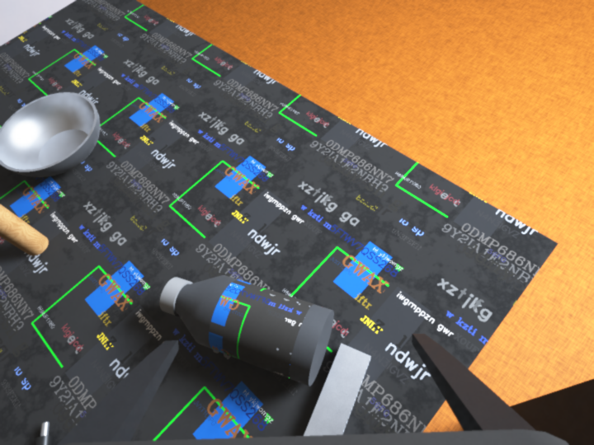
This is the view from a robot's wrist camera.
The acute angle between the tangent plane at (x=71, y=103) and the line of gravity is 23°.
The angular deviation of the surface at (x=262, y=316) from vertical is 87°.
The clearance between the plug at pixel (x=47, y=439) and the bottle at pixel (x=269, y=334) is 12.3 centimetres.
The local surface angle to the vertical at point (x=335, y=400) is 90°.
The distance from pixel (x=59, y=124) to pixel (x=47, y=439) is 35.3 centimetres.
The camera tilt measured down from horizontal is 59°.
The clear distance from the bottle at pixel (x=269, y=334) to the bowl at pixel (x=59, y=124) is 19.6 centimetres.
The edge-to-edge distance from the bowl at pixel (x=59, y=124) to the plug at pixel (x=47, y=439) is 24.4 centimetres.
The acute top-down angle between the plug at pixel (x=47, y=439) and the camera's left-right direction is 78°.
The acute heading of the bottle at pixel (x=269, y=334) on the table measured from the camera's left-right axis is 21°.
